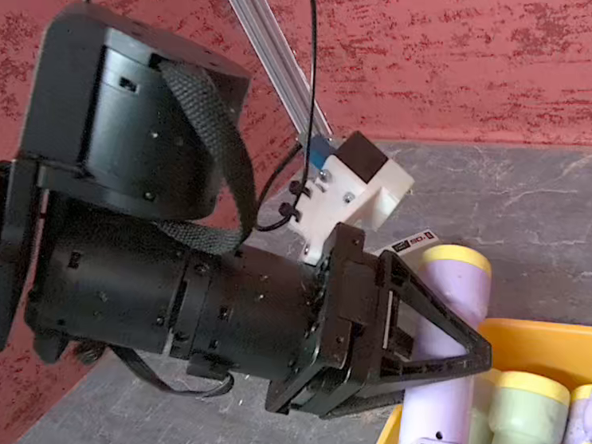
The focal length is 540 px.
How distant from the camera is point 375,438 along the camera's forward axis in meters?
0.400

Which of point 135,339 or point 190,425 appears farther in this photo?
point 190,425

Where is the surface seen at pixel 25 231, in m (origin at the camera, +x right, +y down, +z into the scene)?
(-0.091, 0.005, 0.220)

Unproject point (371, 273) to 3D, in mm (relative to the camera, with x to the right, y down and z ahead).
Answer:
(35, 22, 241)

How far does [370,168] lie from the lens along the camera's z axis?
12.04 inches

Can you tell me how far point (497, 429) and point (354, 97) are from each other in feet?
1.966

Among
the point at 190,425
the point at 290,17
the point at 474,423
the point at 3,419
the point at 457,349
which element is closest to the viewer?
the point at 457,349

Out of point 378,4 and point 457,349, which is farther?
point 378,4

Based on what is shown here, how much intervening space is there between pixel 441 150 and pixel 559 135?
0.491ft

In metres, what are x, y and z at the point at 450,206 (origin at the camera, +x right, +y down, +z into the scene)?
(0.173, -0.016, 0.579)

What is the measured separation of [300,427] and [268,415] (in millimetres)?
42

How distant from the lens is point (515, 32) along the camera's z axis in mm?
549

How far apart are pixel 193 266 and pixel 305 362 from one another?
0.060 m

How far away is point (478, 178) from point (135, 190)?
45.6 cm

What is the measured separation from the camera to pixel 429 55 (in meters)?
0.659

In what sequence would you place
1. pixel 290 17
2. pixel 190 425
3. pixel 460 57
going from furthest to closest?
pixel 290 17 > pixel 460 57 > pixel 190 425

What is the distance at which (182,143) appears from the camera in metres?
0.221

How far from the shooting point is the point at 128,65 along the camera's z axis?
21.5cm

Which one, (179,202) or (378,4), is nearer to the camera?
(179,202)

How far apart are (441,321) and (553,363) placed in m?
0.116

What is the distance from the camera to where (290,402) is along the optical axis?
0.891ft

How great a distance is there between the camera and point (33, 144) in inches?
8.74

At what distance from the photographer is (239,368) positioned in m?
0.250
